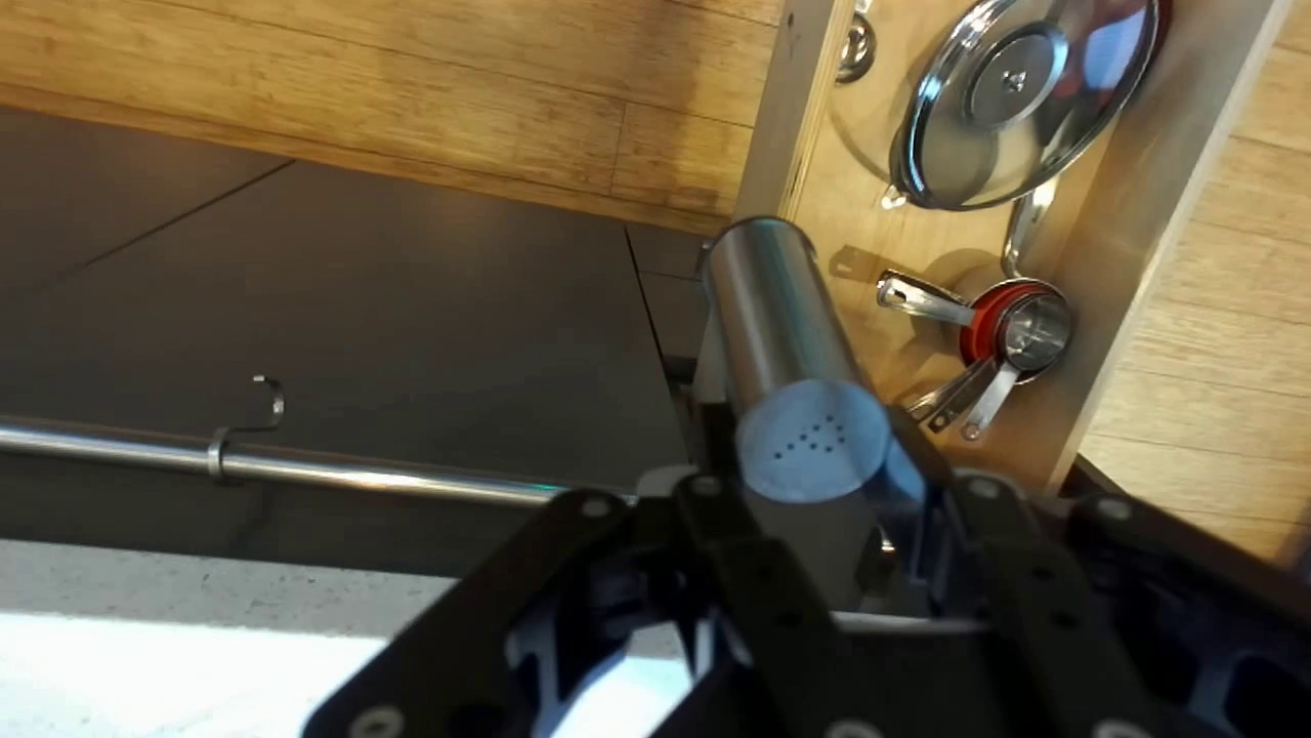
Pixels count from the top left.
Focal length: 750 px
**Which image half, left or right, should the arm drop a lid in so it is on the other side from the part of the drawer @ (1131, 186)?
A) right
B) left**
B

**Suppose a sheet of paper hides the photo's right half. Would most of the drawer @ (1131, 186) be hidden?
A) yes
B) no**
A

